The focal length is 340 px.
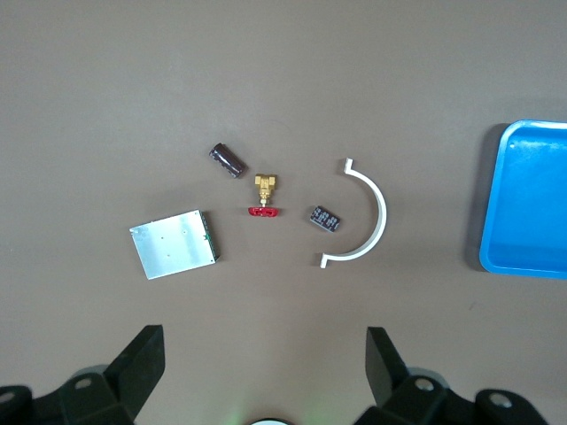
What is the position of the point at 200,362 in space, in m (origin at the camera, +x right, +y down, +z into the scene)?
(-0.171, 0.293, 0.683)

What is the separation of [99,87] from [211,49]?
0.680 feet

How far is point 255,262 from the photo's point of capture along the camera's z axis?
25.32 inches

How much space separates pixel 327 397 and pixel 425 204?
428 mm

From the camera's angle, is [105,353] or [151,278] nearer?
[151,278]

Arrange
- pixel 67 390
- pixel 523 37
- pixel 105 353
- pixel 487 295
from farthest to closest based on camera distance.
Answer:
pixel 105 353 → pixel 487 295 → pixel 523 37 → pixel 67 390

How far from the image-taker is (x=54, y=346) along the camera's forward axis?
0.685 metres

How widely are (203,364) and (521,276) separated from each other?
0.633 meters

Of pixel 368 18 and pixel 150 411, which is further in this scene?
pixel 150 411

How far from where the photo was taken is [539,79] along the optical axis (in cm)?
57.2

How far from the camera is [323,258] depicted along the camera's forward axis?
61.2cm

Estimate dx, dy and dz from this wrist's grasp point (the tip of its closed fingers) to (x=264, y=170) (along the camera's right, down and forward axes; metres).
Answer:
(-0.029, -0.144, 0.448)

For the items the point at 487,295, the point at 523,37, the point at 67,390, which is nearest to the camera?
the point at 67,390

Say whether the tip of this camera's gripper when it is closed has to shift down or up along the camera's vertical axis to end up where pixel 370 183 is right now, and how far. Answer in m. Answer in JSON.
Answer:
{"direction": "up", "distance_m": 0.118}

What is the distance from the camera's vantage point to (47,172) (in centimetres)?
62.2

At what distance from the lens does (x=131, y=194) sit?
0.626 m

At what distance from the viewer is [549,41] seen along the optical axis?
0.561 m

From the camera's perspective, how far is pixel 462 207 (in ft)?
2.014

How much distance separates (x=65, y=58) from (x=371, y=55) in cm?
52.5

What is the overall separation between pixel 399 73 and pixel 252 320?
51.9 cm

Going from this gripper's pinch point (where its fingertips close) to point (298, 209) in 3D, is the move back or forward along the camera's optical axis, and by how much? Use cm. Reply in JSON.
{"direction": "forward", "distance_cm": 45.9}

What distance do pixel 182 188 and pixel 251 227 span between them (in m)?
0.143

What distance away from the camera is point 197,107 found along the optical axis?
1.956ft

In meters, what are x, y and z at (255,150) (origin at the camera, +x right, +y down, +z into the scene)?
(-0.054, -0.117, 0.606)

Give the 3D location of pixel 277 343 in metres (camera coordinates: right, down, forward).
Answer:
(-0.017, 0.249, 0.671)

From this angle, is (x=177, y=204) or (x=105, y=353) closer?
(x=177, y=204)

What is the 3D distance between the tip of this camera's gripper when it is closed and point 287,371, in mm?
573
